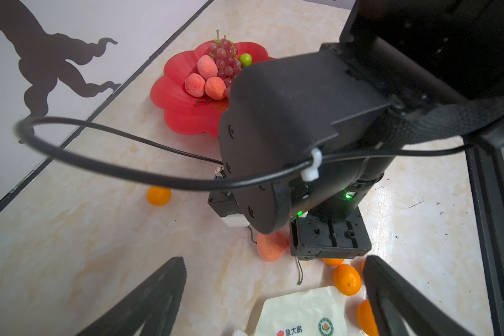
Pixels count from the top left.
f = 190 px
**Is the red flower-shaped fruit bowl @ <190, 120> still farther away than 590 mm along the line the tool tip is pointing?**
no

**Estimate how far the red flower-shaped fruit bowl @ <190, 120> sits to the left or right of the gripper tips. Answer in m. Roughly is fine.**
left: 0.15

